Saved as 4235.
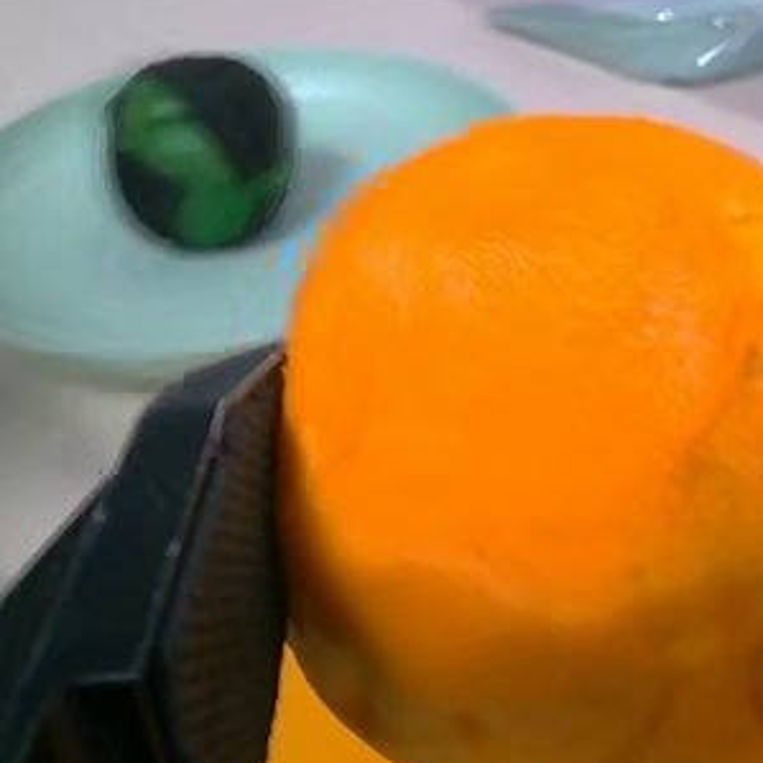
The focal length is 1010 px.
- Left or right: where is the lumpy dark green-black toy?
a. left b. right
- a
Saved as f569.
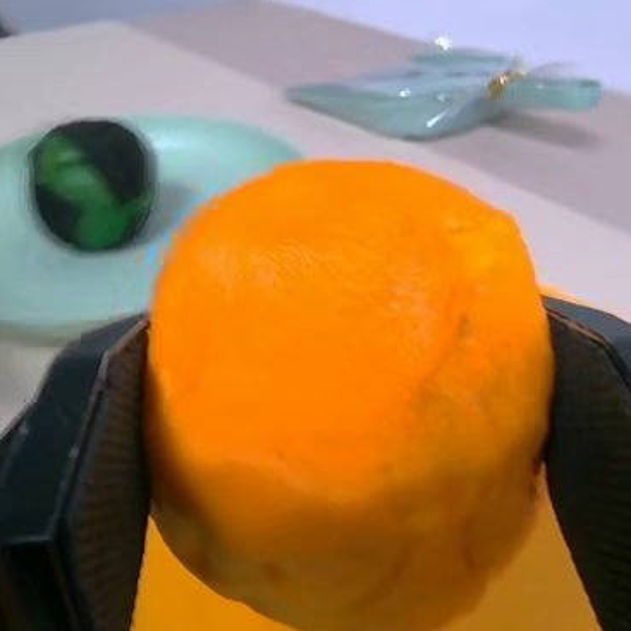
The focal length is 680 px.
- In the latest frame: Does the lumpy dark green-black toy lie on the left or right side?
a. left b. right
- a
